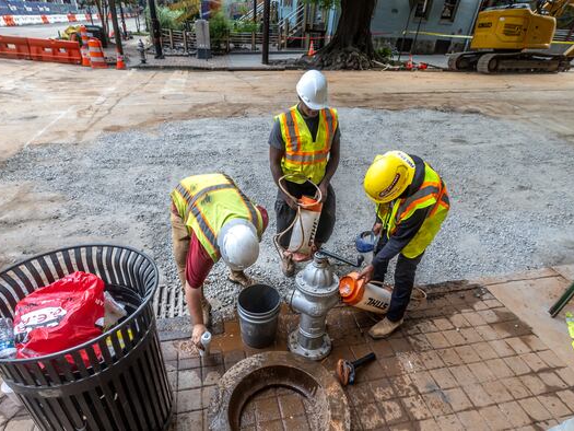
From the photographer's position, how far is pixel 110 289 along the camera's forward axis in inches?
85.4

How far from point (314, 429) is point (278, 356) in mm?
515

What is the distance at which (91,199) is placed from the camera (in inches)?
187

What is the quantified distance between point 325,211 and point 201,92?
7.90m

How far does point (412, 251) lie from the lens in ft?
8.61

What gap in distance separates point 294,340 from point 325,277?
720 mm

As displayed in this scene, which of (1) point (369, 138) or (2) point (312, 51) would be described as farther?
(2) point (312, 51)

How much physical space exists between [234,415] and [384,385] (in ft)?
3.47

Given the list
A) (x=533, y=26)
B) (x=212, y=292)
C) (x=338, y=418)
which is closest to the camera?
(x=338, y=418)

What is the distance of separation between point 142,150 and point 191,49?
13048 mm

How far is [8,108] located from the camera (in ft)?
26.6

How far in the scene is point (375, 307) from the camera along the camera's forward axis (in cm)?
291

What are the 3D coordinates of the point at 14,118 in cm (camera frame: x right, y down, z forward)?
(-558, -199, 752)

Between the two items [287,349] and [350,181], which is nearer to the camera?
[287,349]

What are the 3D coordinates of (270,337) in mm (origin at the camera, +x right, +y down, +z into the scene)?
(-123, 935, 2733)

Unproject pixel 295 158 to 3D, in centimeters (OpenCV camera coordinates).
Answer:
(8, -50, 312)

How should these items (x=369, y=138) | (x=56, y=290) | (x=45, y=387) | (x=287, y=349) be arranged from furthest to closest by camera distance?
(x=369, y=138)
(x=287, y=349)
(x=56, y=290)
(x=45, y=387)

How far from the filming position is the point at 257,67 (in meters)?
14.2

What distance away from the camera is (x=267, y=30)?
14.1 m

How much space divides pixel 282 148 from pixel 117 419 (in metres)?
2.23

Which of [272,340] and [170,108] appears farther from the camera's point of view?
[170,108]

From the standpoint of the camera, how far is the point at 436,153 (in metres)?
6.44

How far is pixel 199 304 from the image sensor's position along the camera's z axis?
97.8 inches
